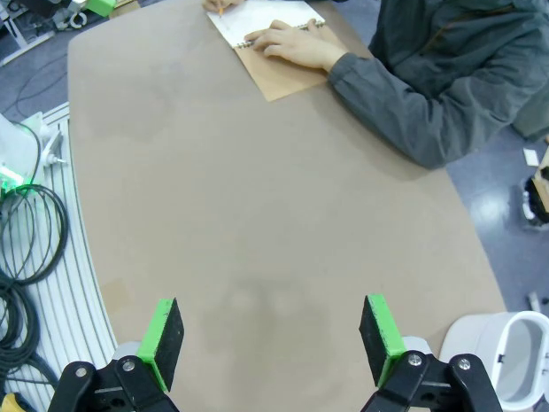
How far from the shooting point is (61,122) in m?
0.655

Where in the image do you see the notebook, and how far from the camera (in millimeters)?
(268, 16), 591 millimeters

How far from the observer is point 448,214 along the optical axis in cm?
48.2

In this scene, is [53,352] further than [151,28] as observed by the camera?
No

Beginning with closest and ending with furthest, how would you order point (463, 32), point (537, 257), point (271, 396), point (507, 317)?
point (507, 317), point (271, 396), point (463, 32), point (537, 257)

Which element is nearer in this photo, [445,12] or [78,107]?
[445,12]

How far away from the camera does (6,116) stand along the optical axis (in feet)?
4.792

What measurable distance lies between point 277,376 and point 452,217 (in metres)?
0.373

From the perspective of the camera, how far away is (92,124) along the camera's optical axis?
499 millimetres

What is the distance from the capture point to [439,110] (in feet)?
1.426

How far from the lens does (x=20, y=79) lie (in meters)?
1.556

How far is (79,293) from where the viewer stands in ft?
1.769

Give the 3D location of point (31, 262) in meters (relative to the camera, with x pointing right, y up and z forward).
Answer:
(-0.527, -0.119, 0.548)

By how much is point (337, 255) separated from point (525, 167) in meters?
1.887

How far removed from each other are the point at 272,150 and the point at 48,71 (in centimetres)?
197.7

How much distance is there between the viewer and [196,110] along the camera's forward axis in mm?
515

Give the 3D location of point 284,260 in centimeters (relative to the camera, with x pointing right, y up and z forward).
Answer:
(1.4, -7.7, 44.6)

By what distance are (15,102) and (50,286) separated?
1.746m
